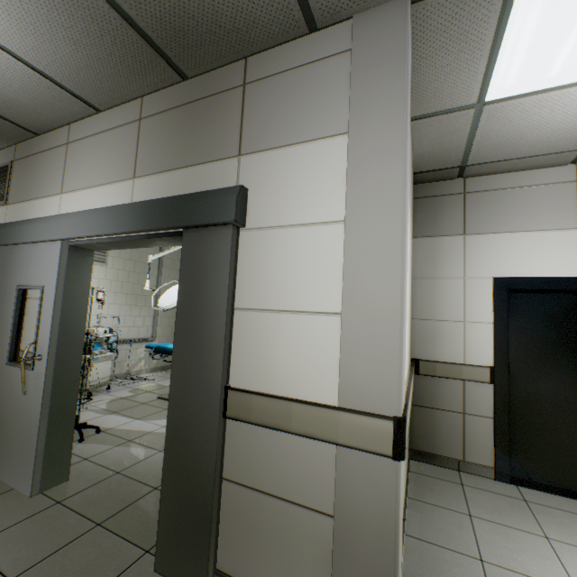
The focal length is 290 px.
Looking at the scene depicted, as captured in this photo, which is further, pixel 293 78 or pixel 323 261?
pixel 293 78

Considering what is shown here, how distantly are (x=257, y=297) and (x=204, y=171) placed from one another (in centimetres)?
99

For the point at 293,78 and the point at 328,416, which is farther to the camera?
the point at 293,78

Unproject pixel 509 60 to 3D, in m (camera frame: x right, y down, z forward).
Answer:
(1.42, -1.46, 1.85)

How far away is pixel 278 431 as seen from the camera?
159 centimetres

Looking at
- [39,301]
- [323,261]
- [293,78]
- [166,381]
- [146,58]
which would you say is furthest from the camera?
[166,381]

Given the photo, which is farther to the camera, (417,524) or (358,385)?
(417,524)

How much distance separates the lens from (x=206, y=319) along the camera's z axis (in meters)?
1.78

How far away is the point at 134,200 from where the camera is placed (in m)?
2.29

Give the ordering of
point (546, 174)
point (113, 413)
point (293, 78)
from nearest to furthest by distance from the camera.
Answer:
point (293, 78), point (546, 174), point (113, 413)

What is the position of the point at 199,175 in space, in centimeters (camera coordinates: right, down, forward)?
(-62, -79, 203)

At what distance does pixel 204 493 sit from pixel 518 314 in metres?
3.46

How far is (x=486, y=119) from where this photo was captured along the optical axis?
2396mm

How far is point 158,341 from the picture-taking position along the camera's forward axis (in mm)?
7164

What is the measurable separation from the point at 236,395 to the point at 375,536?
94cm

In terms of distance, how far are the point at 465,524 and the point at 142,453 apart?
10.2 ft

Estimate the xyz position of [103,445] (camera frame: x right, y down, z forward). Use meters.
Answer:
(-2.09, 1.78, 3.26)

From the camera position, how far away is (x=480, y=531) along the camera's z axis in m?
2.23

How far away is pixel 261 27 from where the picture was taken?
5.65 feet

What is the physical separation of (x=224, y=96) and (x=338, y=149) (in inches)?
39.3

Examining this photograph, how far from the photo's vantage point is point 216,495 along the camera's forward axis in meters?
1.66

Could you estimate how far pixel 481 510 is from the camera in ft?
8.14

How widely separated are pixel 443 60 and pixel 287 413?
240 centimetres
